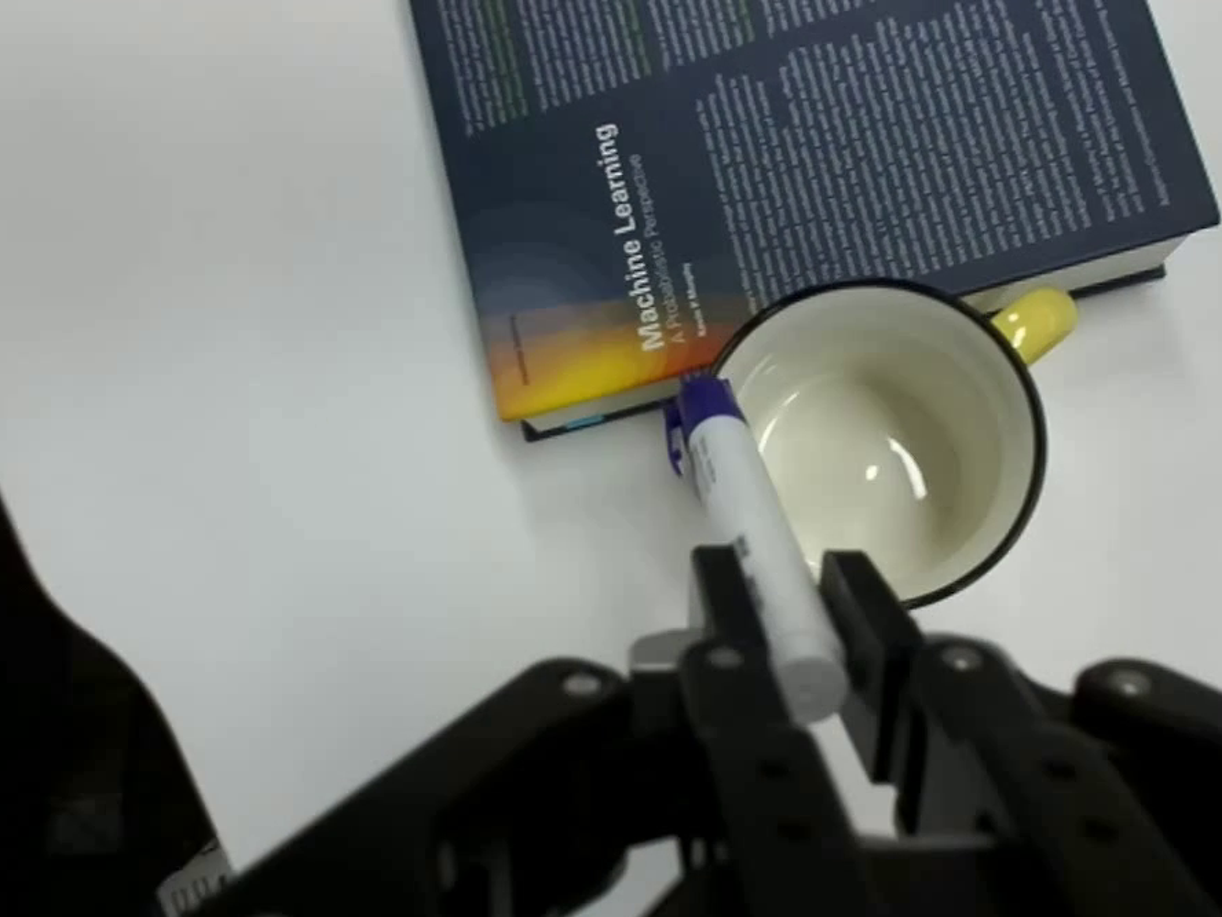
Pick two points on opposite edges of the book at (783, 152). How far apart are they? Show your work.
Actual span ≈ 23.7 cm
Opposite edges: (455, 223), (1169, 70)
Span in pixels = √((1169 − 455)² + (223 − 70)²) = 730 px
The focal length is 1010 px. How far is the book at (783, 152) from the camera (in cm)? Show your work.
Depth = focal length × actual span / span in pixels = 1010 × 23.7 / 730 = 32.8 cm
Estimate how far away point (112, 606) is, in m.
0.426
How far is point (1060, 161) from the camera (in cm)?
32.1
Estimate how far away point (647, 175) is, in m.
0.349
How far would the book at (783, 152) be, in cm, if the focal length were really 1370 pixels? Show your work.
Depth = focal length × actual span / span in pixels = 1370 × 23.7 / 730 = 44.5 cm
